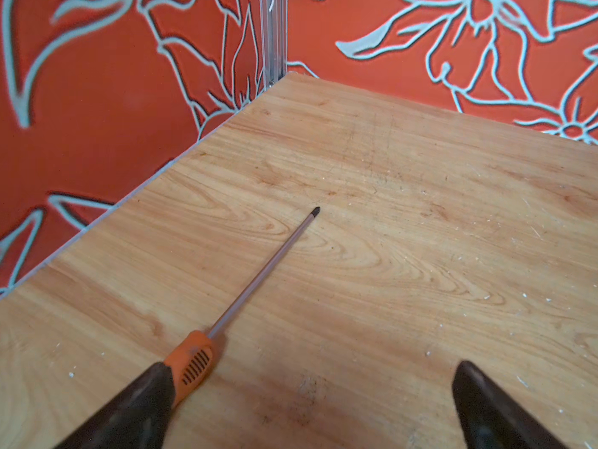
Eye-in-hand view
### How far from the surface at (26, 206) is the surface at (478, 300), in metres?
0.378 meters

### how far is the surface at (239, 154) from the surface at (201, 237) in real life
In metres, please.
0.126 meters

### How far from the surface at (196, 347) is the surface at (467, 365), in metres?
0.146 meters

### Between the surface at (467, 365) and the surface at (196, 347), what's closest to the camera?
the surface at (467, 365)

### What depth does the camera see the surface at (26, 206) at, in metres?
0.250 meters

### is the surface at (201, 237) behind the surface at (239, 154) depth-wise
Reply YES or NO.
NO

